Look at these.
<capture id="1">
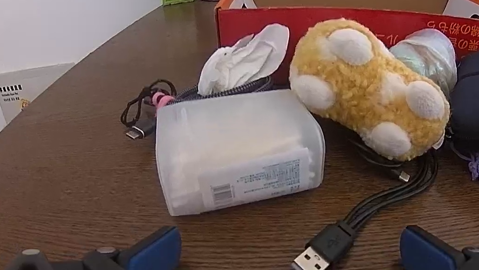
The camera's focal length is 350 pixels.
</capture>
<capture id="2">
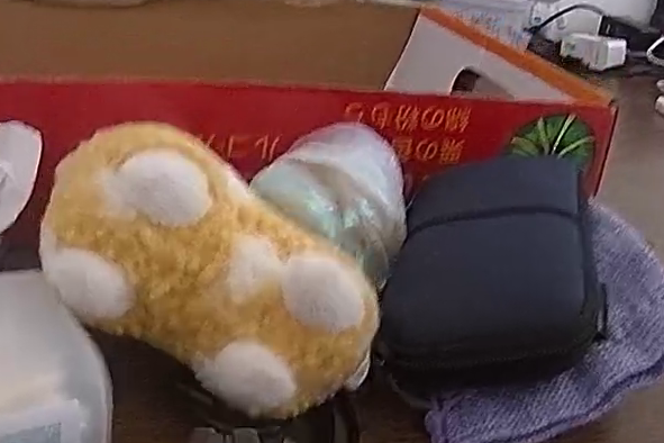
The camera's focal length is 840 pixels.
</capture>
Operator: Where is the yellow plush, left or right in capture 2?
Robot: Left
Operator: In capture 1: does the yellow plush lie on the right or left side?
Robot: Right
